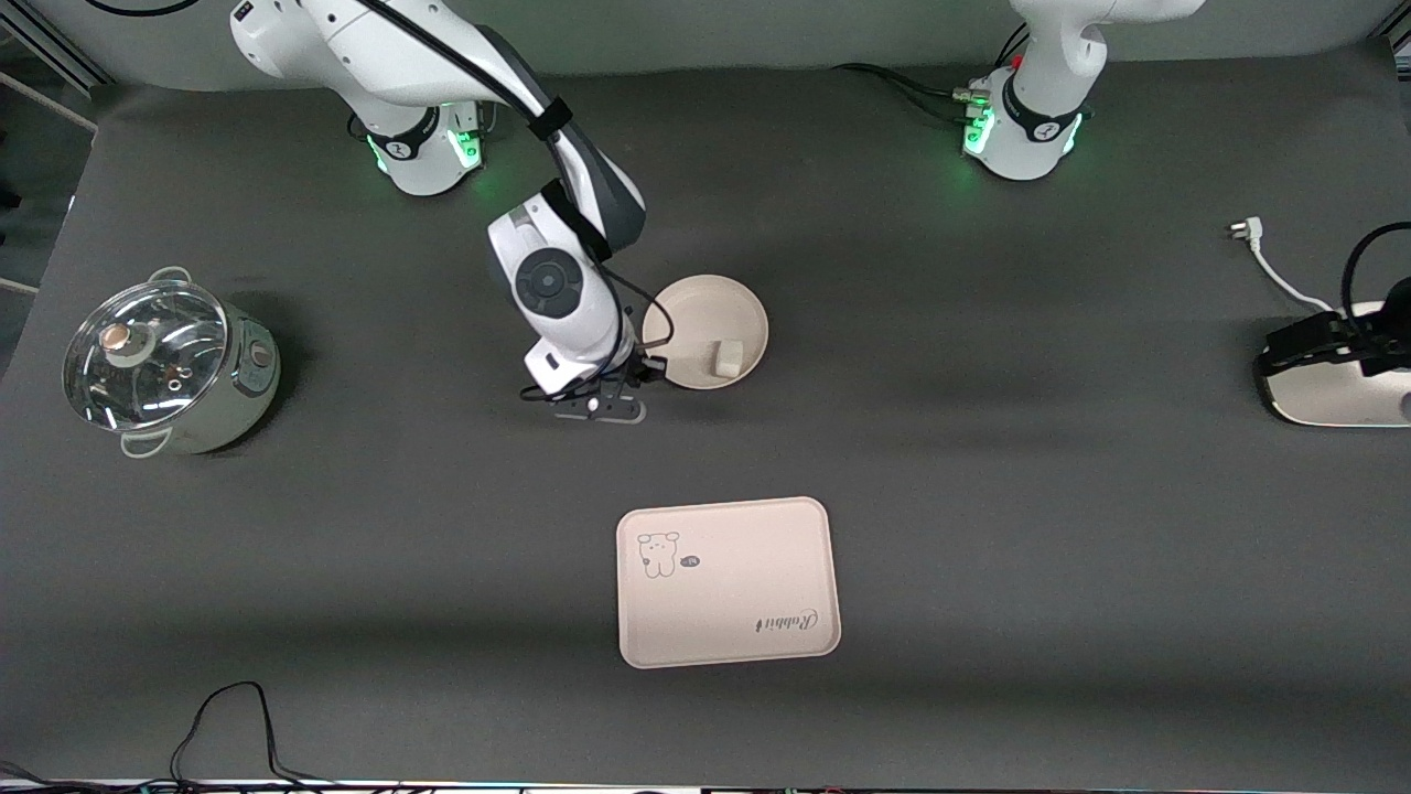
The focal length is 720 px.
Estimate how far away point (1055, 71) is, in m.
1.030
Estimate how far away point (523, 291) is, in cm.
69.1
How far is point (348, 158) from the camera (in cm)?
130.8
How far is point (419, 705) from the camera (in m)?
0.975
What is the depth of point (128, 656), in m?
1.019
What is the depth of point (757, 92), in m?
1.308
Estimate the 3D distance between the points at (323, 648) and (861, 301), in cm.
94.8
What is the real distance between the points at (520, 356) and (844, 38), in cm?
80.9
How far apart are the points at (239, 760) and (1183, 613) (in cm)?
128.3
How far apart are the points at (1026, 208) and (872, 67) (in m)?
0.386
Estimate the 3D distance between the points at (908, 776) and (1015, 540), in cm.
34.7
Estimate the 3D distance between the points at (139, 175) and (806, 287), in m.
1.232
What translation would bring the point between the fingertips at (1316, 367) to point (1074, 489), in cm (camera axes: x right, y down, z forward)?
-2.5, 16.0, 38.2
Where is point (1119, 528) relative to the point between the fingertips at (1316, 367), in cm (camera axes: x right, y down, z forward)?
2.7, 21.3, 36.0
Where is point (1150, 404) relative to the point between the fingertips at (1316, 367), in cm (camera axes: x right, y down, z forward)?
10.6, 3.7, 41.7
